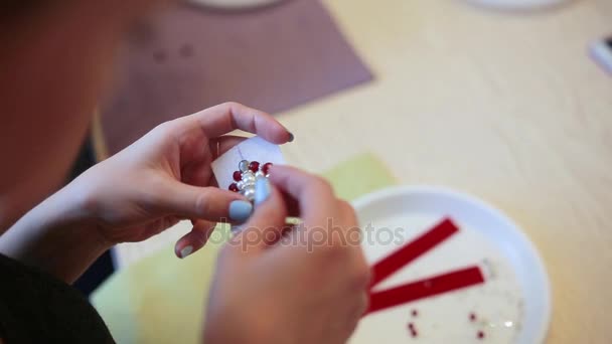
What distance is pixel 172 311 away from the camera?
564mm

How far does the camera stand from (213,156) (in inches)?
19.4

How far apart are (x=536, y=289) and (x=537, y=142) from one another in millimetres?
223

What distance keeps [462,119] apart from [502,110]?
0.19 feet

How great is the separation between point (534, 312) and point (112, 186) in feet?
1.36

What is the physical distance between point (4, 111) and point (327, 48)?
582 mm

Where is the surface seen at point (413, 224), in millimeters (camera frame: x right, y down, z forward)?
(126, 62, 607)

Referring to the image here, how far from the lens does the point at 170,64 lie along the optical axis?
81 centimetres

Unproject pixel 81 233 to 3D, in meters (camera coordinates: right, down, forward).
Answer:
(-0.21, 0.06, 0.49)

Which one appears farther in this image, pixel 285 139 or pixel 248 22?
pixel 248 22

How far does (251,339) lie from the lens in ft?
1.08

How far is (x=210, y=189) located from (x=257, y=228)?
7 cm

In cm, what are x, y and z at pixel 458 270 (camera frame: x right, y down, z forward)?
(17, 11, 56)

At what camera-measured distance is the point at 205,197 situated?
1.32ft

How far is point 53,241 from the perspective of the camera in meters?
0.49

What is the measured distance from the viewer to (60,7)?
273 mm

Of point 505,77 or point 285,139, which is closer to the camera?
point 285,139

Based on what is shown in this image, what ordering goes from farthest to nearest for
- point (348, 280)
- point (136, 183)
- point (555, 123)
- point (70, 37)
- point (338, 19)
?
point (338, 19) > point (555, 123) > point (136, 183) > point (348, 280) > point (70, 37)

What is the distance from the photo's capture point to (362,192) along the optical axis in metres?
0.65

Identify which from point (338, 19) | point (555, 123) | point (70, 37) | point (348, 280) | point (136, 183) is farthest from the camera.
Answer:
point (338, 19)

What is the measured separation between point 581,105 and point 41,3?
67 centimetres

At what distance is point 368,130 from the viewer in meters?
0.71

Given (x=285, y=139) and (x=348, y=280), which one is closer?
(x=348, y=280)
